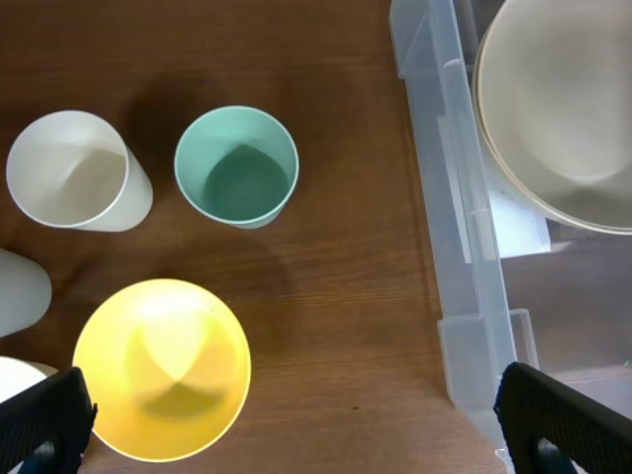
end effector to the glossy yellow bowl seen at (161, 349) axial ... 188 mm.
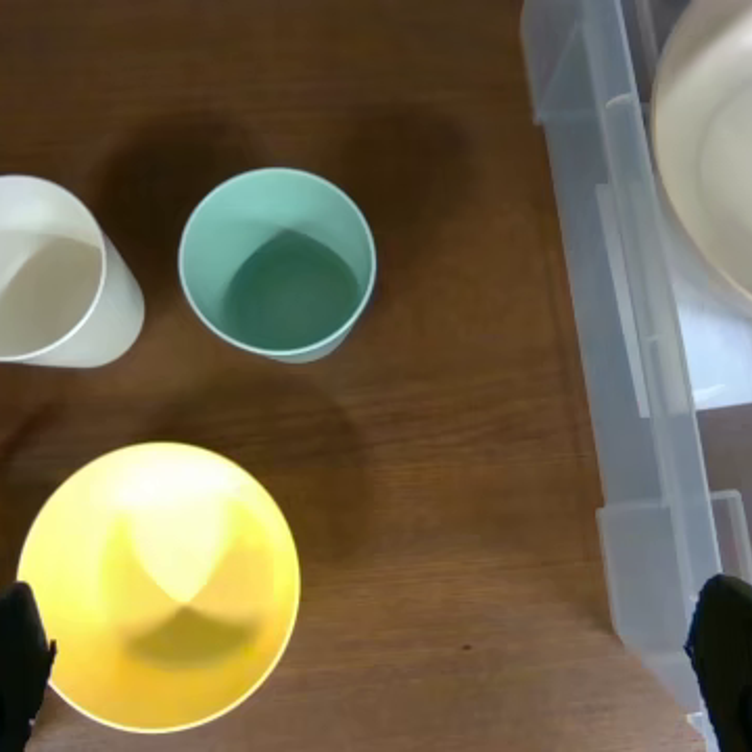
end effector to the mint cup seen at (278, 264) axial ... 270 mm.
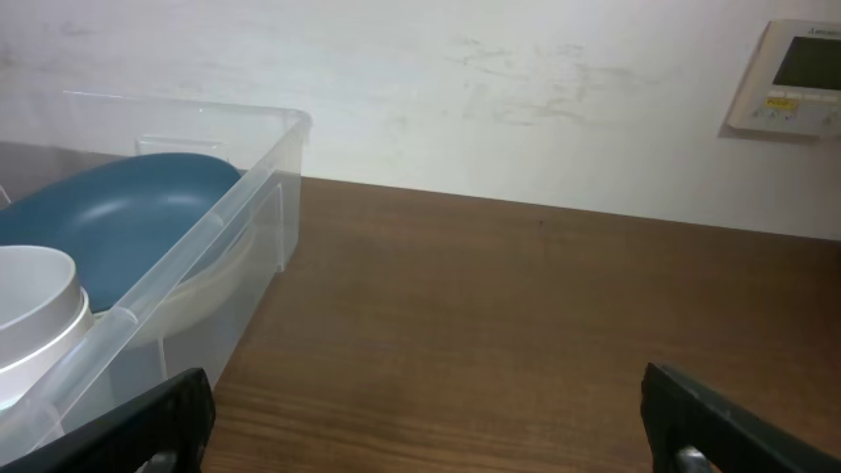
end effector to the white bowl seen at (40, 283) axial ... 94 mm.
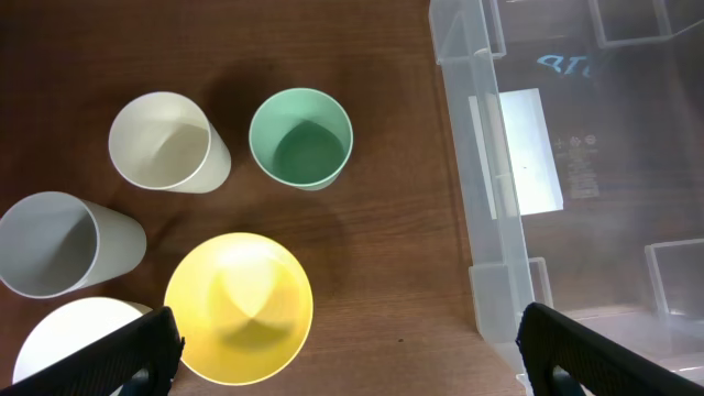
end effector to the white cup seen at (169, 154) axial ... 245 mm.
